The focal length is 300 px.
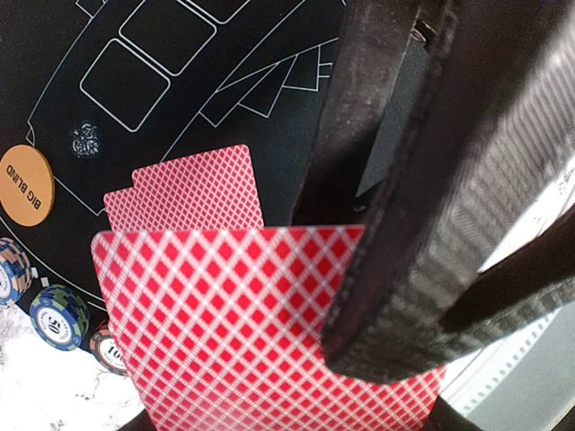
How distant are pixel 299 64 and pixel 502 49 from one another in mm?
136

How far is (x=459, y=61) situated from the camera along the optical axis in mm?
22

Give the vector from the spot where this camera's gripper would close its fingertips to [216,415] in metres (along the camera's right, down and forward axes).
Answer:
(-0.016, -0.014, -0.042)

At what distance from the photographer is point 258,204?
0.155 m

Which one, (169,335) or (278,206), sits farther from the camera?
(278,206)

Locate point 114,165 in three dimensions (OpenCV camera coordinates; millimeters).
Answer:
(-94, -29, 139)

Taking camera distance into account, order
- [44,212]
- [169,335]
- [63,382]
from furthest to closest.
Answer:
1. [63,382]
2. [44,212]
3. [169,335]

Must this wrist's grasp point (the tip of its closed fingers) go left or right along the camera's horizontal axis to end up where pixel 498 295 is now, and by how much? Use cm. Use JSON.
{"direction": "right", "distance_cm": 2.8}

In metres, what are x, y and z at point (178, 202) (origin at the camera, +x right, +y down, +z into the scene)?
(-0.059, -0.010, 0.149)

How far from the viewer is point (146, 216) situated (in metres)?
0.148

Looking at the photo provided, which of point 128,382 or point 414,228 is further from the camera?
point 128,382

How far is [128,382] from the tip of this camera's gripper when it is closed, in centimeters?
16.7

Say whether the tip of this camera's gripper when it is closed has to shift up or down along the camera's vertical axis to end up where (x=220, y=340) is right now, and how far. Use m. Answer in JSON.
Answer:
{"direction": "up", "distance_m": 0.034}

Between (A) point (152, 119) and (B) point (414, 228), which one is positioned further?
(A) point (152, 119)

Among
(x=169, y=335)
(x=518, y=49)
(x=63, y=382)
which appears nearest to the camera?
(x=518, y=49)

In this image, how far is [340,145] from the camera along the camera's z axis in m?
0.061

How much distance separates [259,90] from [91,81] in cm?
9.2

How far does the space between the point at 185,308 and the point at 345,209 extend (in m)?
0.040

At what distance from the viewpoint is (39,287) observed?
0.150m

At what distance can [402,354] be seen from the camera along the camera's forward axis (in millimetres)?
36

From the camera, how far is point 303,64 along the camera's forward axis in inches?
5.43

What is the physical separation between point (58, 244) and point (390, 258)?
19.0 cm

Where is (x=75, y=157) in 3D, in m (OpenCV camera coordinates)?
(-0.118, -0.035, 0.134)

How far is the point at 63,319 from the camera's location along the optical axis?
0.137 meters

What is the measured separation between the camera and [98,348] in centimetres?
15.3

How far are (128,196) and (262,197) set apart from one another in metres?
0.072
